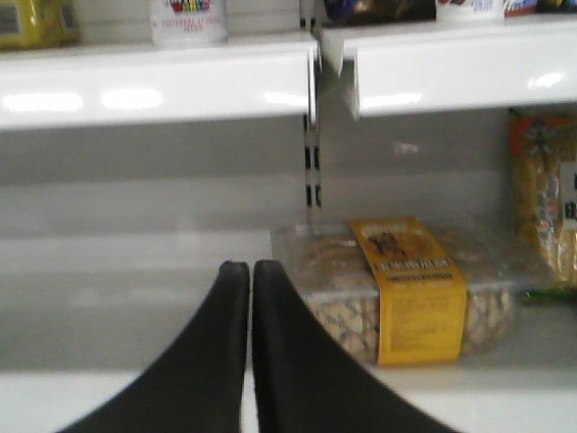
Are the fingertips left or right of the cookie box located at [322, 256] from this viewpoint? left
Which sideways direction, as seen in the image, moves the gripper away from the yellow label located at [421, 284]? left
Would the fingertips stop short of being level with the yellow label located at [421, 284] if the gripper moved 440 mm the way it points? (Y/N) N
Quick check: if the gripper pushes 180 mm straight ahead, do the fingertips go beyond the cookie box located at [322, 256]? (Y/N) N
